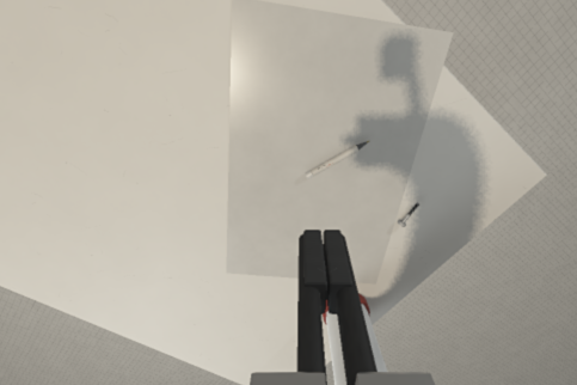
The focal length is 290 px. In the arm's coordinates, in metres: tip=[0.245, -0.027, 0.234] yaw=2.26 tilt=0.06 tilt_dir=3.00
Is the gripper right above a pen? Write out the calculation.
Pen: pixel (335, 159)
Going straight down, the gripper lands at: (298, 126)
Offset right in the image: about 0.053 m
Offset up in the image: about -0.045 m
Image right, in the arm's axes = (cos(yaw), sin(yaw)) = (cos(2.26), sin(2.26)) = (-0.636, 0.772)
Image up, in the arm's axes = (-sin(yaw), cos(yaw)) = (-0.772, -0.636)
Move = offset right * image right + offset up * image up = 0.053 * (-0.636, 0.772) + (-0.045) * (-0.772, -0.636) = (0.001, 0.070) m
Goal = tip + move = (0.245, -0.027) + (0.001, 0.070) = (0.246, 0.043) m
Length of the move = sqrt(0.001^2 + 0.070^2) = 0.070 m
Lined up (within 0.02 m)? 0.070 >= 0.02, so no
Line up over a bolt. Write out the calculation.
Bolt: pixel (407, 215)
Going straight down, the gripper lands at: (298, 126)
Offset right in the image: about 0.178 m
Offset up in the image: about -0.140 m
Image right, in the arm's axes = (cos(yaw), sin(yaw)) = (cos(2.26), sin(2.26)) = (-0.636, 0.772)
Image up, in the arm's axes = (-sin(yaw), cos(yaw)) = (-0.772, -0.636)
Move = offset right * image right + offset up * image up = 0.178 * (-0.636, 0.772) + (-0.140) * (-0.772, -0.636) = (-0.005, 0.226) m
Goal = tip + move = (0.245, -0.027) + (-0.005, 0.226) = (0.240, 0.199) m
Length of the move = sqrt((-0.005)^2 + 0.226^2) = 0.226 m
Lined up before the move (within 0.02 m)? 0.226 >= 0.02, so no
